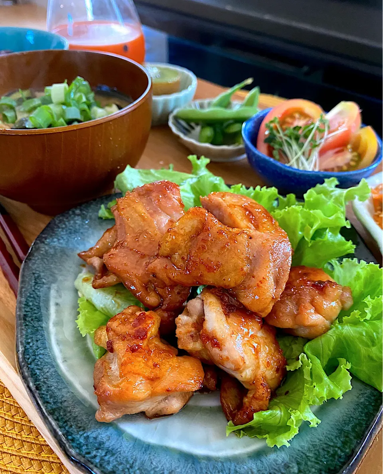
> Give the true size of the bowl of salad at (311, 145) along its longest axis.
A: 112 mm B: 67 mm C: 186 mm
A
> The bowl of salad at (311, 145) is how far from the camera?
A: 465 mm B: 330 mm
A
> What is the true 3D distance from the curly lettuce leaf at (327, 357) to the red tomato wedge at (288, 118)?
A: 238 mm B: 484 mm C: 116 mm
A
